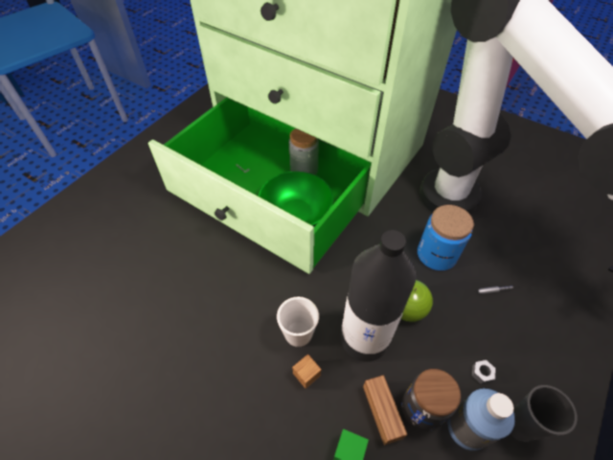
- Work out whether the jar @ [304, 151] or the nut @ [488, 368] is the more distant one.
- the jar
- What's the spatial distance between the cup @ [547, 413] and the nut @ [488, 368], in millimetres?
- 107 millimeters
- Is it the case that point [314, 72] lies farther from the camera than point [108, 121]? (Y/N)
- N
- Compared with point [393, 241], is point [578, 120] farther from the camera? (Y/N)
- Y
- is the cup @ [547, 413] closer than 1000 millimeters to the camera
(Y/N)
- Y
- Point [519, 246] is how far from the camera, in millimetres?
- 879 millimeters
